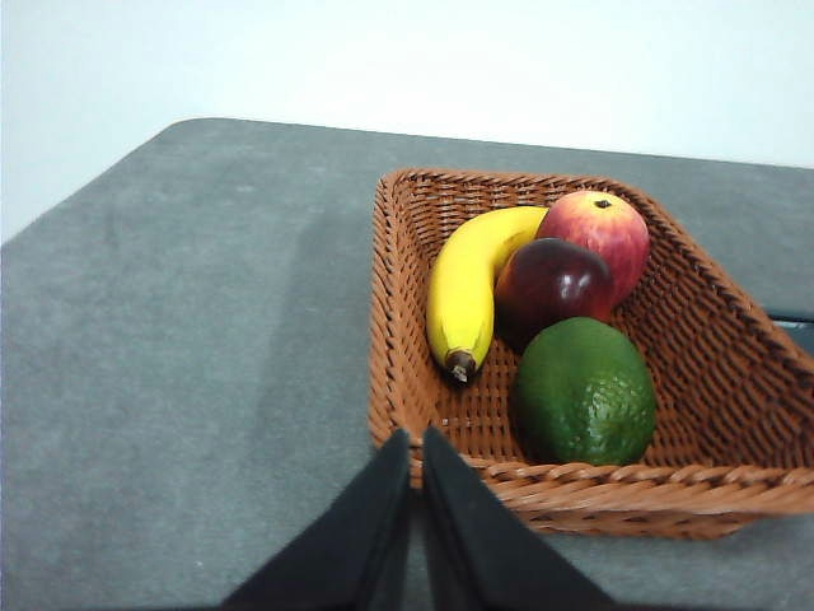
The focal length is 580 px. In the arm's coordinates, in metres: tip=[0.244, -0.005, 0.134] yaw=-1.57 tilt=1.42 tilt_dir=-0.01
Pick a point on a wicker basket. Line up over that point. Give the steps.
Wicker basket: pixel (405, 382)
Going straight down, the gripper lands: below the picture
Offset right in the picture ≈ -0.001 m
Offset up in the picture ≈ 0.096 m
Picture right, in the arm's axes = (cos(yaw), sin(yaw)) = (cos(-1.57), sin(-1.57)) = (0.001, -1.000)
Picture up, in the arm's axes = (-sin(yaw), cos(yaw)) = (1.000, 0.001)
Move = offset right · picture right + offset up · picture up = -0.001 · (0.001, -1.000) + 0.096 · (1.000, 0.001) = (0.096, 0.001) m
New position = tip + move = (0.244, -0.005) + (0.096, 0.001) = (0.340, -0.004) m
Length of the move = √(0.096² + 0.001²) = 0.096 m
Lined up already (within 0.02 m)? 0.096 ≥ 0.02, so no
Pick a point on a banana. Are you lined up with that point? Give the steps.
Banana: pixel (467, 284)
Going straight down, the gripper lands: below the picture
Offset right in the picture ≈ 0.031 m
Offset up in the picture ≈ 0.185 m
Picture right, in the arm's axes = (cos(yaw), sin(yaw)) = (cos(-1.57), sin(-1.57)) = (0.001, -1.000)
Picture up, in the arm's axes = (-sin(yaw), cos(yaw)) = (1.000, 0.001)
Move = offset right · picture right + offset up · picture up = 0.031 · (0.001, -1.000) + 0.185 · (1.000, 0.001) = (0.185, -0.031) m
New position = tip + move = (0.244, -0.005) + (0.185, -0.031) = (0.429, -0.036) m
Length of the move = √(0.185² + (-0.031)²) = 0.188 m
Lined up (within 0.02 m)? 0.188 ≥ 0.02, so no
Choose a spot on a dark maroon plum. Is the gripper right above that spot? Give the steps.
Dark maroon plum: pixel (555, 284)
Going straight down, the gripper lands: below the picture
Offset right in the picture ≈ 0.074 m
Offset up in the picture ≈ 0.172 m
Picture right, in the arm's axes = (cos(yaw), sin(yaw)) = (cos(-1.57), sin(-1.57)) = (0.001, -1.000)
Picture up, in the arm's axes = (-sin(yaw), cos(yaw)) = (1.000, 0.001)
Move = offset right · picture right + offset up · picture up = 0.074 · (0.001, -1.000) + 0.172 · (1.000, 0.001) = (0.172, -0.074) m
New position = tip + move = (0.244, -0.005) + (0.172, -0.074) = (0.416, -0.079) m
Length of the move = √(0.172² + (-0.074)²) = 0.187 m
Lined up (within 0.02 m)? 0.187 ≥ 0.02, so no
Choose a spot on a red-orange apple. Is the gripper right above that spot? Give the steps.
Red-orange apple: pixel (595, 228)
Going straight down, the gripper lands: below the picture
Offset right in the picture ≈ 0.106 m
Offset up in the picture ≈ 0.223 m
Picture right, in the arm's axes = (cos(yaw), sin(yaw)) = (cos(-1.57), sin(-1.57)) = (0.001, -1.000)
Picture up, in the arm's axes = (-sin(yaw), cos(yaw)) = (1.000, 0.001)
Move = offset right · picture right + offset up · picture up = 0.106 · (0.001, -1.000) + 0.223 · (1.000, 0.001) = (0.223, -0.106) m
New position = tip + move = (0.244, -0.005) + (0.223, -0.106) = (0.467, -0.111) m
Length of the move = √(0.223² + (-0.106)²) = 0.247 m
Lined up (within 0.02 m)? 0.247 ≥ 0.02, so no
